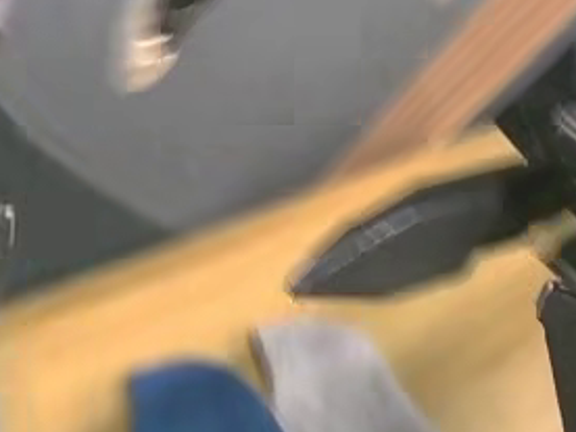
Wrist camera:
What distance separates pixel 216,289 from the camera?
40 centimetres.
How far are pixel 468,138 and pixel 180,330 from each other?
34 centimetres.
What distance is pixel 547,195 from the camera at?
20 centimetres.
